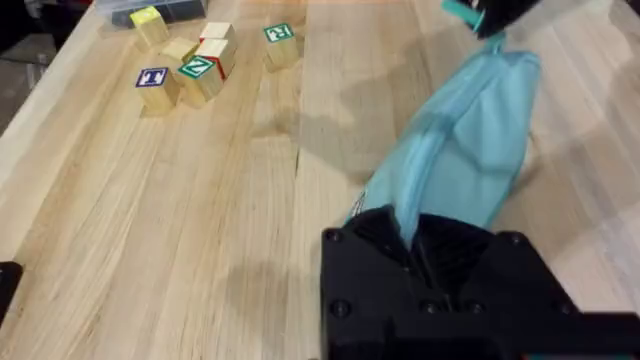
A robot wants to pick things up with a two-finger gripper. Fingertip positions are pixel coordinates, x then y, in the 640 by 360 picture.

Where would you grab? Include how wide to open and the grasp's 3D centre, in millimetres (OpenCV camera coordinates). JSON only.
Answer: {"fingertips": [[258, 57], [304, 44]], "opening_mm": 54, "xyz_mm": [-40, -150, 412]}

